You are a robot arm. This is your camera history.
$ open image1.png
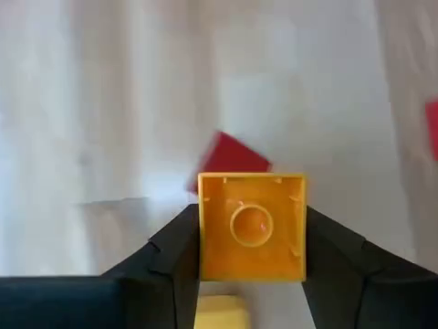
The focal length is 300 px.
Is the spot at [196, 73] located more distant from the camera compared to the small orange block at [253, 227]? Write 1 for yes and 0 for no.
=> 1
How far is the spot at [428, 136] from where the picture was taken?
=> 14.8 centimeters
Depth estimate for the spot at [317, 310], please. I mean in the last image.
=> 8.2 centimeters
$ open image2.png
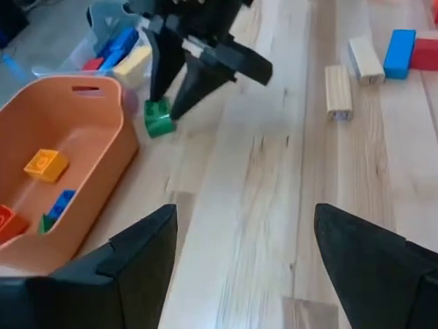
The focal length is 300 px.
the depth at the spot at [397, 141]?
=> 28.3 centimeters
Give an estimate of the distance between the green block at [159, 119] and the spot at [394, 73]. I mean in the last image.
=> 27.3 centimeters
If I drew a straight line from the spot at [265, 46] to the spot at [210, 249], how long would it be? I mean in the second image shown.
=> 30.3 centimeters
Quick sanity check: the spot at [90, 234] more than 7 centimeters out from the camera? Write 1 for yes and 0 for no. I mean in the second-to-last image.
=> 1
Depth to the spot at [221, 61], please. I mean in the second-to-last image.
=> 16.1 centimeters
